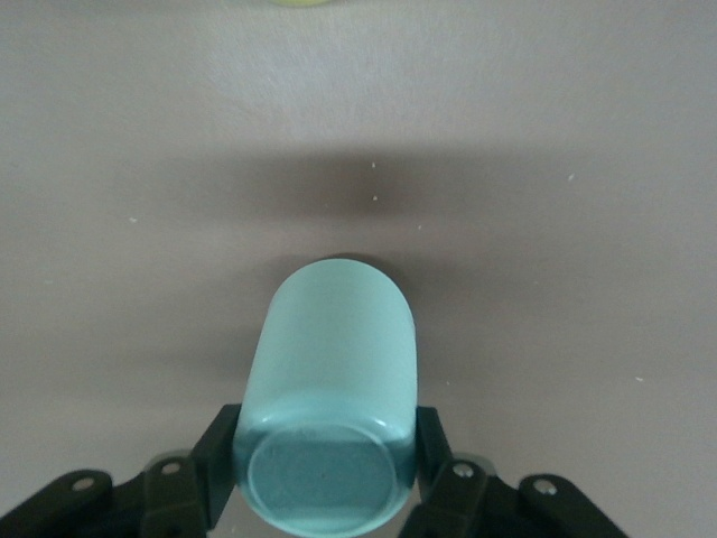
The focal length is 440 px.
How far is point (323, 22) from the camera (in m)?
0.176
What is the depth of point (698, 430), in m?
0.240
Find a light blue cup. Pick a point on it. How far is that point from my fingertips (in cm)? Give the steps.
Where the fingertips would meet: at (332, 428), depth ≈ 16.4 cm
Light blue cup: at (325, 464), depth ≈ 12.3 cm
Forward = object depth - fingertip depth = 12.3 - 16.4 = -4.1 cm
Right of the fingertips ≈ 0.1 cm
Down from the fingertips ≈ -0.4 cm
Straight-line distance = √(forward² + right² + down²) = √((-4.1)² + 0.1² + (-0.4)²) = 4.1 cm
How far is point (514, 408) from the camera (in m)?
0.237
